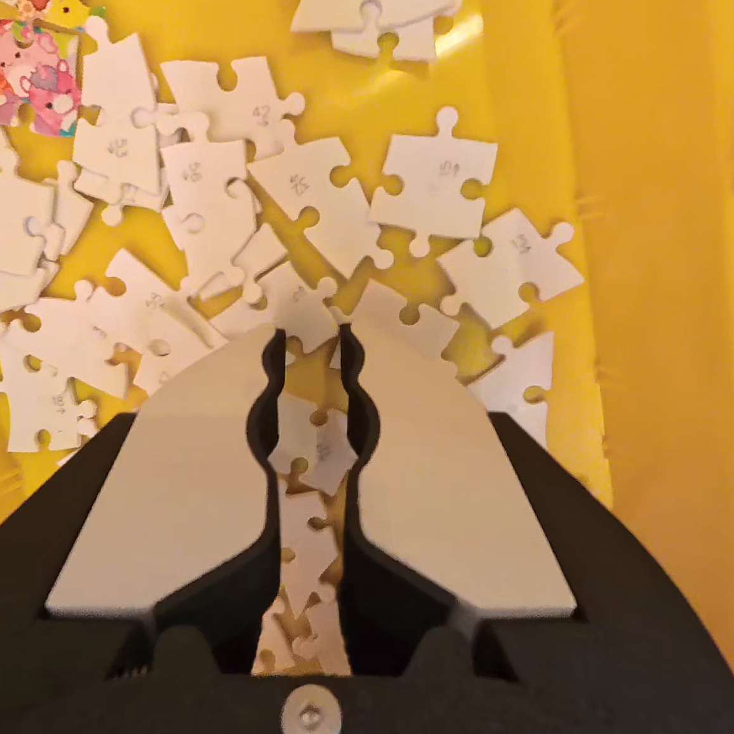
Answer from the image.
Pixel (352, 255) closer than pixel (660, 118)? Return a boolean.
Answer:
False
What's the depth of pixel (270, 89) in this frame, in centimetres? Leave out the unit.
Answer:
13
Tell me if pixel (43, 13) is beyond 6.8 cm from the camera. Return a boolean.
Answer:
True
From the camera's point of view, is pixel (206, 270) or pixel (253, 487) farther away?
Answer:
pixel (206, 270)
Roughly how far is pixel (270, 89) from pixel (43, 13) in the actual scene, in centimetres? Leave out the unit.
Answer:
6
